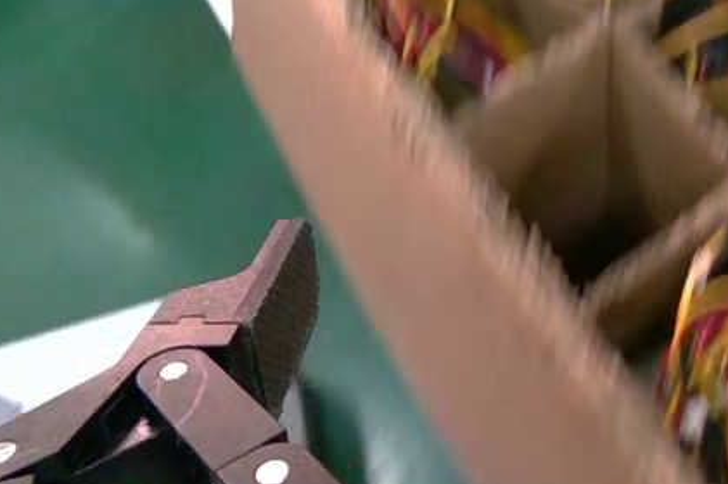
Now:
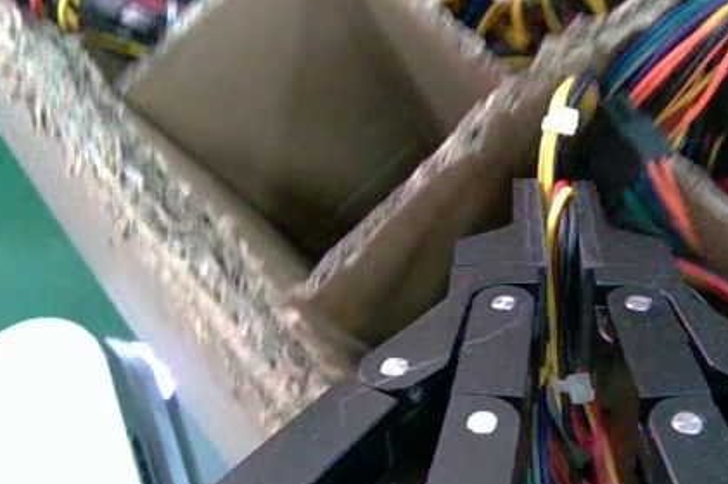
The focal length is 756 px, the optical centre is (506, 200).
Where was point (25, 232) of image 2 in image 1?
[162, 223]
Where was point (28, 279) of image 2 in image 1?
[158, 265]
